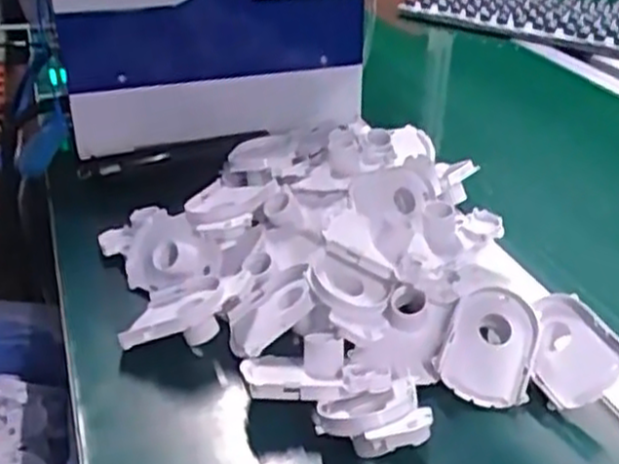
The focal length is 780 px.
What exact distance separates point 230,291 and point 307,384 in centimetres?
11.4

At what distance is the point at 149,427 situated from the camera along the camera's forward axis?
1.705 ft

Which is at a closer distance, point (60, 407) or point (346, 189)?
point (346, 189)

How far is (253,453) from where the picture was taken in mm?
524

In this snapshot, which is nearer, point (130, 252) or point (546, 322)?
point (546, 322)

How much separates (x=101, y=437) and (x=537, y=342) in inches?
11.97

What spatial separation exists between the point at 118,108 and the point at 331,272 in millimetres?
325

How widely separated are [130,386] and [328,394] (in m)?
0.151

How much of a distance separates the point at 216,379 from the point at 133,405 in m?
0.069

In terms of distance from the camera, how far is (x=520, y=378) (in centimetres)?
53.3

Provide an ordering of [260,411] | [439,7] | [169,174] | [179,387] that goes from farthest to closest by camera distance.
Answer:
[439,7]
[169,174]
[179,387]
[260,411]

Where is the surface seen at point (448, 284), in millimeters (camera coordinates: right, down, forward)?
(103, 39, 569)

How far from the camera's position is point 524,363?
537 millimetres

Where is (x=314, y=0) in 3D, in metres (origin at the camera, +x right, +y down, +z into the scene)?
(0.005, -0.240, 0.806)

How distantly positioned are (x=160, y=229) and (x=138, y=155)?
0.502ft

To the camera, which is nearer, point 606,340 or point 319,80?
point 606,340

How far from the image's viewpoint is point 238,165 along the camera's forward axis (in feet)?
2.383

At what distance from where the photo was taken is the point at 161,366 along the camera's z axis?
1.873 feet

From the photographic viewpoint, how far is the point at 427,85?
1564mm

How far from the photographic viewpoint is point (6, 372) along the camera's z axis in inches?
32.95

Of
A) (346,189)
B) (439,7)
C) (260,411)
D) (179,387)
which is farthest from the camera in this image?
(439,7)

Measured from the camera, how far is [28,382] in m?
0.827

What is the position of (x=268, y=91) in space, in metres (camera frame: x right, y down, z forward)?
(-0.044, -0.152, 0.841)
